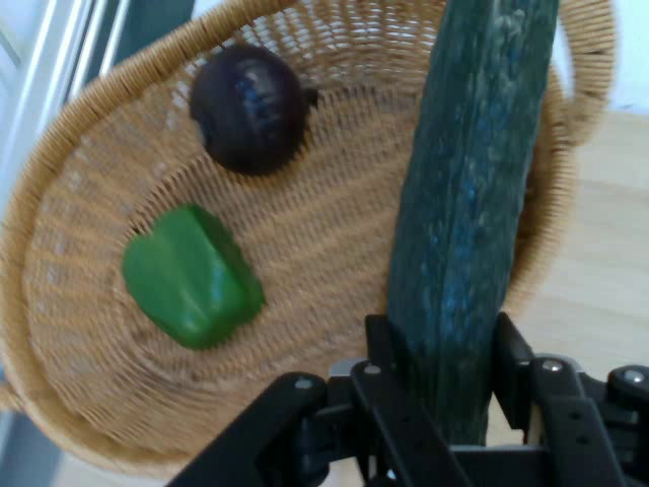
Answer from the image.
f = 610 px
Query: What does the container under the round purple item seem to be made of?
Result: Woven wicker or rattan
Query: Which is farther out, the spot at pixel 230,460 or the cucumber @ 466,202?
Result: The cucumber @ 466,202
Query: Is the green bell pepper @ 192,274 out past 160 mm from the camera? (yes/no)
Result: Yes
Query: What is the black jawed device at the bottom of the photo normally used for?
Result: It is used to grasp and hold objects.
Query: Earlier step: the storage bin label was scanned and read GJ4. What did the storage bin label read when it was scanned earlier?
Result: It read GJ4
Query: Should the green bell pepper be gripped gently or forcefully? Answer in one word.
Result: Gently
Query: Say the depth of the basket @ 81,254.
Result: 437 mm
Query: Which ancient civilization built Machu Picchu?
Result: Machu Picchu was built by the Inca.
